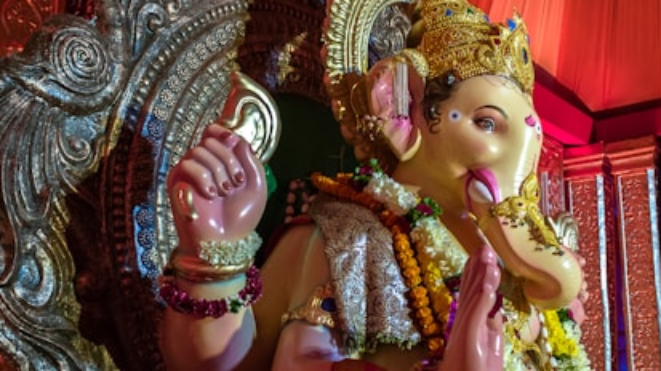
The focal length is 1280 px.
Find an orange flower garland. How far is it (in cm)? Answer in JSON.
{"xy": [402, 255], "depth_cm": 280.5}
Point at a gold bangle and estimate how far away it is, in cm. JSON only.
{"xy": [205, 269], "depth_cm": 249.0}
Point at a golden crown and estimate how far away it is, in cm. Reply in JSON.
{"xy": [431, 27], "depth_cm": 311.6}
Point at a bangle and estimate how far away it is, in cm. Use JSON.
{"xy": [210, 304], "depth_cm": 250.7}
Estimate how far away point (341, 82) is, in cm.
308.9
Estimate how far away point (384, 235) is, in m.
2.827
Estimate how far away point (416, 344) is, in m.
2.715
